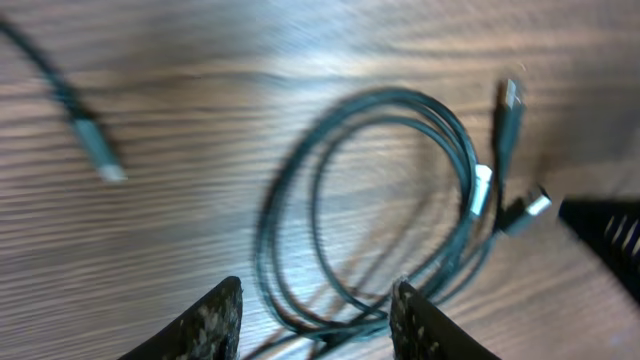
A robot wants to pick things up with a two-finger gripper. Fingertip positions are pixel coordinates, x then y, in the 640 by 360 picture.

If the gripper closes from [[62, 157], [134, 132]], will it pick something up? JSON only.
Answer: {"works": true}

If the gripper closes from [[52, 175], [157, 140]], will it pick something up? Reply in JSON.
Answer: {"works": true}

